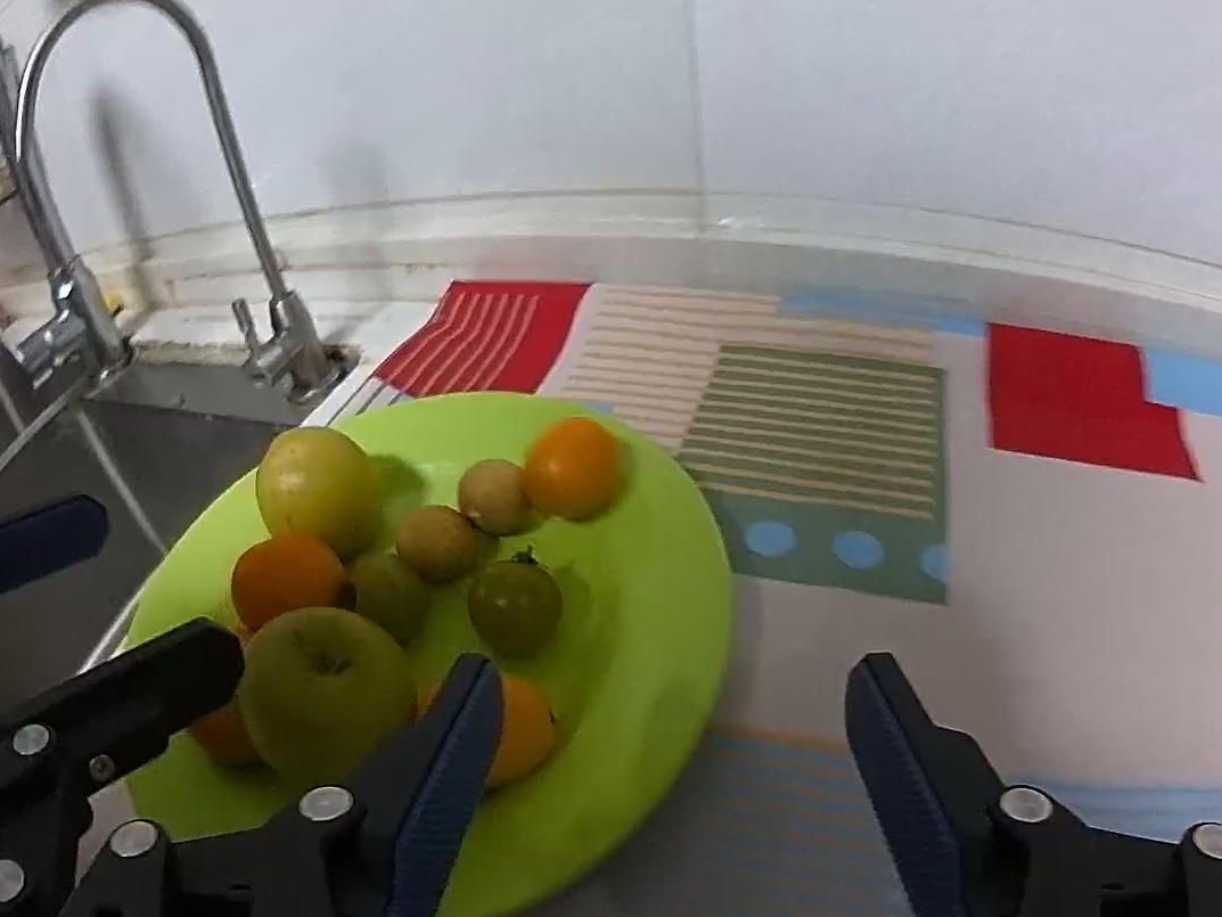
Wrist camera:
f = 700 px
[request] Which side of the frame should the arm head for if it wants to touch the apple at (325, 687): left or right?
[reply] left
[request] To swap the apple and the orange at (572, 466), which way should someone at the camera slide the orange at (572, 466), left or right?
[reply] left
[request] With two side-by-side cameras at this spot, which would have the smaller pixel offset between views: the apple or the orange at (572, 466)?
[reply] the orange
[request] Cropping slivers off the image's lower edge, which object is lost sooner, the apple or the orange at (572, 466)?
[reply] the apple
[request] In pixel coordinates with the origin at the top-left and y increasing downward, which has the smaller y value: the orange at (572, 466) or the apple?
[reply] the orange
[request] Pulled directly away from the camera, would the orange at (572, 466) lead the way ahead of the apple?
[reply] yes
